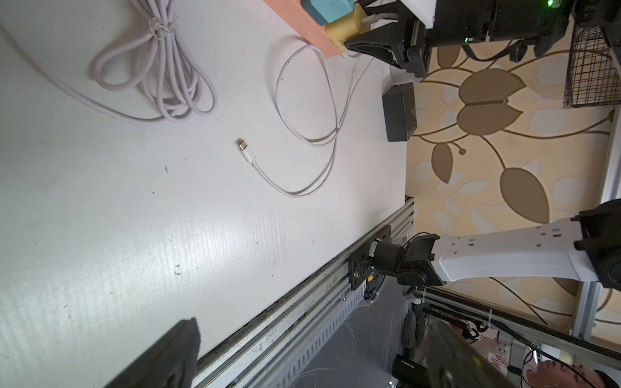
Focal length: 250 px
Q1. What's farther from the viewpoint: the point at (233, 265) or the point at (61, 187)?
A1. Farther: the point at (233, 265)

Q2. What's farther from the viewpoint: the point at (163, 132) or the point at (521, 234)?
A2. Farther: the point at (521, 234)

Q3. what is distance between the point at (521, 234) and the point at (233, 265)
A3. I get 416 millimetres.

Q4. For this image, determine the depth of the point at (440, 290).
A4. About 796 millimetres from the camera.

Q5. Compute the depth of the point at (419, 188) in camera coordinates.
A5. It's about 765 millimetres away.

